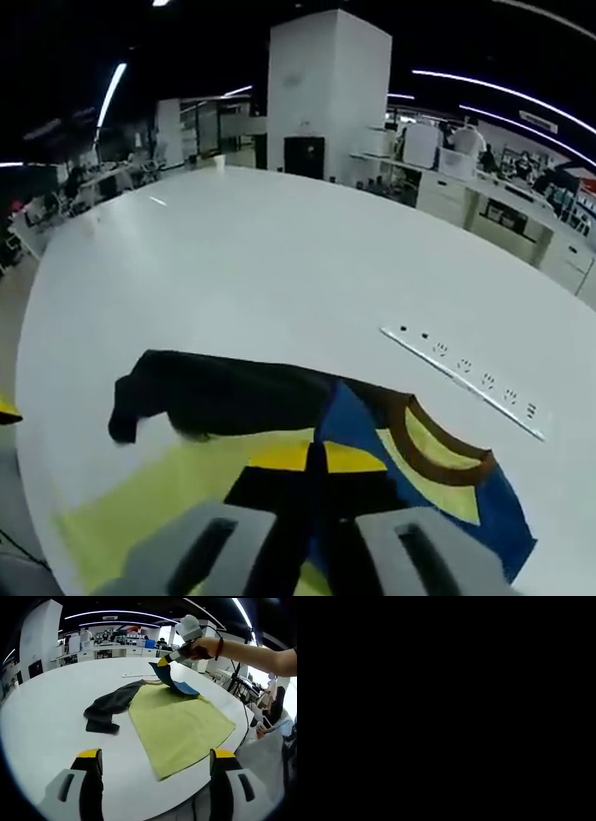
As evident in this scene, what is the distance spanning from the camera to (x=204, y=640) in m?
0.19

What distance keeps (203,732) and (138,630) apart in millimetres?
6726

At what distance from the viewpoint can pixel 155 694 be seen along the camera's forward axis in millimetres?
404

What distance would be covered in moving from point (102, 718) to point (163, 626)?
7.02 m

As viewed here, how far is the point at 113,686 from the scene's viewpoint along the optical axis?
1.436 feet

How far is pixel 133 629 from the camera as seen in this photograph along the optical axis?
469.1cm

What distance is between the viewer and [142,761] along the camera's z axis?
0.643 feet

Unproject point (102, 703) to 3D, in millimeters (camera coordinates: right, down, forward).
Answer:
(-146, -20, 295)

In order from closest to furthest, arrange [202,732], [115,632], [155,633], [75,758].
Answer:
[75,758]
[202,732]
[115,632]
[155,633]

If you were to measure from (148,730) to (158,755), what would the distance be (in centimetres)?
7.4

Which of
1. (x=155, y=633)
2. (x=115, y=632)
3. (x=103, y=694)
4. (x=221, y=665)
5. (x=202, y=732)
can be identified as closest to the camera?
(x=202, y=732)

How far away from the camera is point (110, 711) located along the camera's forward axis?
0.970 feet

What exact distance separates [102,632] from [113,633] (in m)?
0.76

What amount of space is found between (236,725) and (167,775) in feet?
1.20

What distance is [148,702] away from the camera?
0.35 m

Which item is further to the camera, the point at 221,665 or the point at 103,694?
the point at 221,665

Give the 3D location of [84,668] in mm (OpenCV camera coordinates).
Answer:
(-522, -323, 655)

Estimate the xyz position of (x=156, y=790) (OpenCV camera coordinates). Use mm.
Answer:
(13, 154, 146)

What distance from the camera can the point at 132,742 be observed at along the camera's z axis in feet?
0.76

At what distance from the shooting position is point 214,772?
6.4cm

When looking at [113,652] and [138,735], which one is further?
[113,652]

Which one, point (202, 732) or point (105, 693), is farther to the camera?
point (105, 693)

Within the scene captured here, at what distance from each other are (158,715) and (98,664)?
2.434 feet
